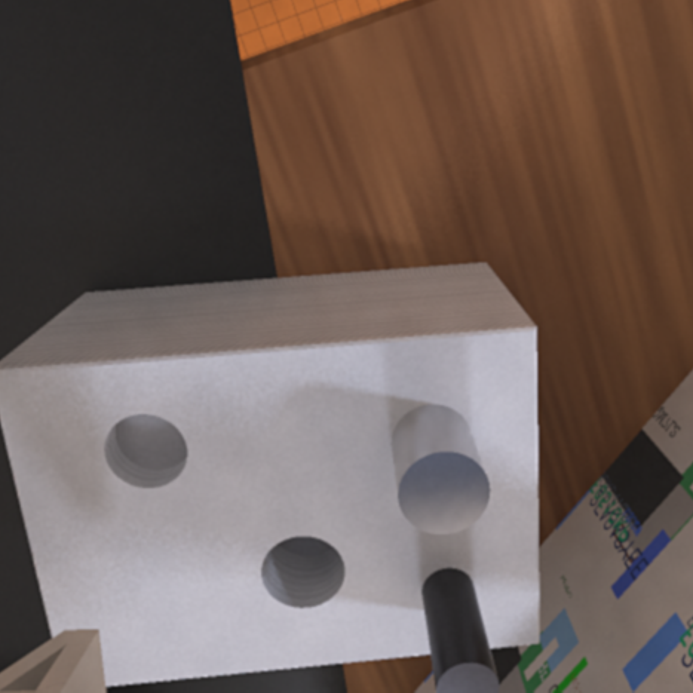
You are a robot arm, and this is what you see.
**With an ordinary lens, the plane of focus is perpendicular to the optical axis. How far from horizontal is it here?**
around 18°

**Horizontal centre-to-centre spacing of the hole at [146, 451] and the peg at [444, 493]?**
around 4.6 centimetres

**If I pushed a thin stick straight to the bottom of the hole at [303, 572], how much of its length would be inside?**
around 1.6 centimetres

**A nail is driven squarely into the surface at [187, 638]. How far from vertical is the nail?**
around 0°

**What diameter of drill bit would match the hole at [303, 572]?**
around 1.4 centimetres

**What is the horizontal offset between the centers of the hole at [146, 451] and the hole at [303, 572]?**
around 3.4 centimetres

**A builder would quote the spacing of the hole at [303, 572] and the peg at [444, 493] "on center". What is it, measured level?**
around 3.2 centimetres

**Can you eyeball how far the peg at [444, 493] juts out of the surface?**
around 1.7 centimetres

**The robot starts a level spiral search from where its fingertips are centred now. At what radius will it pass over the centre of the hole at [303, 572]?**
around 2.3 centimetres

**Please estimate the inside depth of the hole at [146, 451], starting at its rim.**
around 0.6 centimetres

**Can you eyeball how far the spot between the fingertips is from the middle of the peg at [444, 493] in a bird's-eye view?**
around 2.7 centimetres

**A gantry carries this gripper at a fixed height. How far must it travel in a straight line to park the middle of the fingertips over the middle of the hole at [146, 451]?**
around 5.4 centimetres

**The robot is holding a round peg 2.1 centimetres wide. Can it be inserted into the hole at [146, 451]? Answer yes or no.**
no

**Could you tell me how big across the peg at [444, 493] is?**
around 1.3 centimetres

